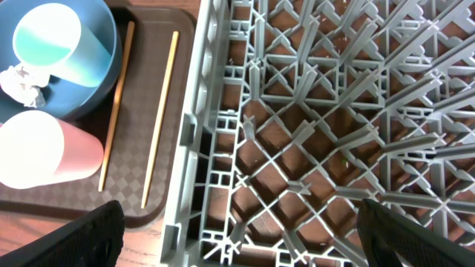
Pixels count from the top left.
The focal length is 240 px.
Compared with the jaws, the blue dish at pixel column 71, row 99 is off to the left.
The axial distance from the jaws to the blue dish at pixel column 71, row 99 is 0.247 metres.
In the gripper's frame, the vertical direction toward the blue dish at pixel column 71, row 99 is down.
